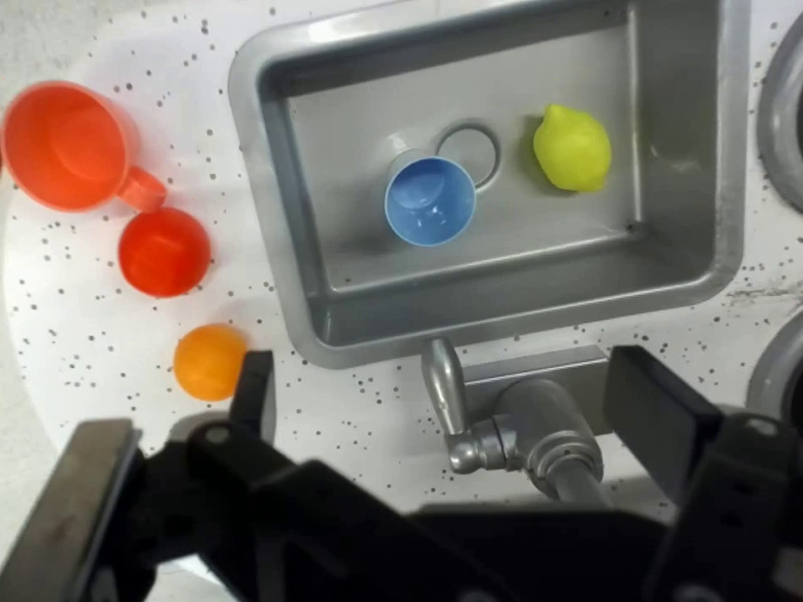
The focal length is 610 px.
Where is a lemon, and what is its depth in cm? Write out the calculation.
Pixel: (573, 149)
Endpoints: (562, 189), (582, 110)
Apparent span = sqrt((582 - 562)**2 + (189 - 110)**2) = 81 px
True span ~ 4.5 cm
Depth = focal length * true span / apparent span = 610 * 4.5 / 81 = 33.9 cm
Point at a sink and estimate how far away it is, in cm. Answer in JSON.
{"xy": [348, 142], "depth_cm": 37.3}
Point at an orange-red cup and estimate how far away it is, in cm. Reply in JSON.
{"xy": [68, 145], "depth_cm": 31.1}
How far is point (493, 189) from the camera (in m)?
0.385
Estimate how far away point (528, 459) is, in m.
0.298
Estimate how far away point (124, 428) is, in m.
0.108
